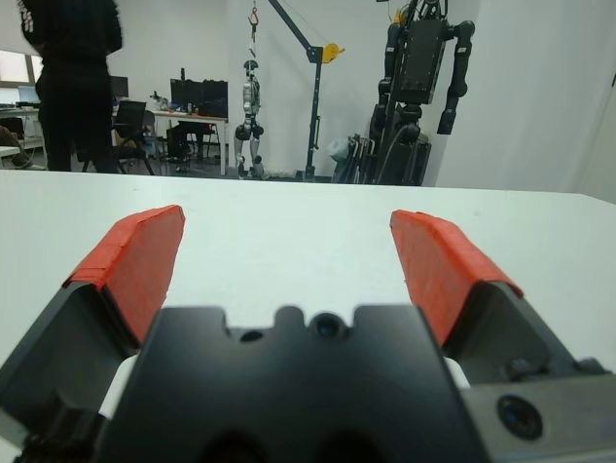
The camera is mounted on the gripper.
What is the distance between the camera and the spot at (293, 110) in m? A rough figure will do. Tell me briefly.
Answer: 3.3 m from the camera.
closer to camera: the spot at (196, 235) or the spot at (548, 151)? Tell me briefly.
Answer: The spot at (196, 235) is in front.
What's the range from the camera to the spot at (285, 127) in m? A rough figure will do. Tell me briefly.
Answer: It's about 3.4 m away.
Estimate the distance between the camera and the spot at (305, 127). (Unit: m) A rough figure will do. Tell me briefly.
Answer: It's 3.4 m away.
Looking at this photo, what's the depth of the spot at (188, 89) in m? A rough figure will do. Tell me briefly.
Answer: Approximately 3.6 m.
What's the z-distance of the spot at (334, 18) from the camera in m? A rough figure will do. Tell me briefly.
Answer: 3.0 m from the camera.
